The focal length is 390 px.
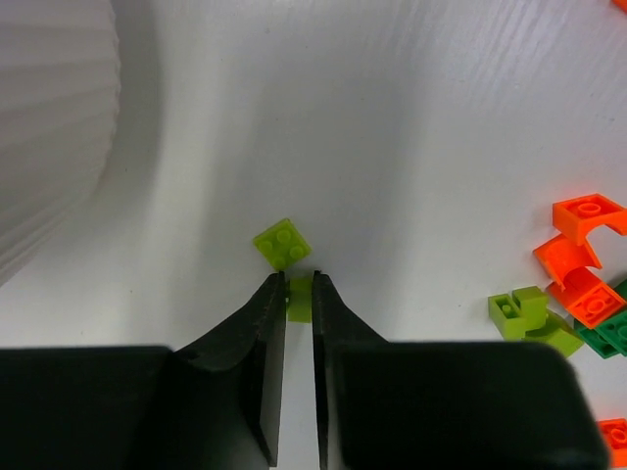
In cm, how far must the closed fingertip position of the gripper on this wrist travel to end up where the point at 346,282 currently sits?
1.8

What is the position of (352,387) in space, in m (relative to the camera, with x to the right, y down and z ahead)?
(0.004, 0.015, 0.039)

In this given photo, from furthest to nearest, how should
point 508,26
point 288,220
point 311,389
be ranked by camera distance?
point 311,389
point 288,220
point 508,26

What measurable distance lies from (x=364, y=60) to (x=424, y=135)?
31mm

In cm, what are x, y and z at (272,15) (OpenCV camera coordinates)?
(-1.3, -6.3, 10.9)

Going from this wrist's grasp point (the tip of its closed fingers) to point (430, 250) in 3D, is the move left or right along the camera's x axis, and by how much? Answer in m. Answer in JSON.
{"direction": "right", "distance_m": 0.049}

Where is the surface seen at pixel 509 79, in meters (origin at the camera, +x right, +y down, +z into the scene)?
(0.059, -0.048, 0.117)

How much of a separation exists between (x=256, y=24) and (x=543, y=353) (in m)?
0.11

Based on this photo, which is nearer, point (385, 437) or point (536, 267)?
point (385, 437)

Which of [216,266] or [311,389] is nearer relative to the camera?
[216,266]

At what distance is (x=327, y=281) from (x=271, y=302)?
2.6 cm

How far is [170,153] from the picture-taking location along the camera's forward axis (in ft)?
0.42

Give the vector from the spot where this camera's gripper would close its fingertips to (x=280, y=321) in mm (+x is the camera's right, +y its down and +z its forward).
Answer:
(-6, 12, -12)

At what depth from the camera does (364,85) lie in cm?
11.8

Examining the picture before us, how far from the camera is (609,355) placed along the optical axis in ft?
0.49

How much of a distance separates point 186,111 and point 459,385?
0.12 m

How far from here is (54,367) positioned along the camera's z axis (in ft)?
0.11

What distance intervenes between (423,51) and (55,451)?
0.12m

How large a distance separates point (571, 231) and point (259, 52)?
0.12 meters

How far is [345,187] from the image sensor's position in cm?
13.3

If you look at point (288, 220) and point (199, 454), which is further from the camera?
point (288, 220)

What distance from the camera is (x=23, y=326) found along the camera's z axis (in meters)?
0.16

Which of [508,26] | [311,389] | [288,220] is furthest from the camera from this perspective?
[311,389]

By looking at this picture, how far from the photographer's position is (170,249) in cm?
14.4

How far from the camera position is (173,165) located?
0.423ft

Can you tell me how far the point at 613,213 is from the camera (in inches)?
4.83

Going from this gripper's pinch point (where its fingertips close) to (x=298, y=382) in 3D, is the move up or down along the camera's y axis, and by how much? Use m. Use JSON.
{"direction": "down", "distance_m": 0.049}
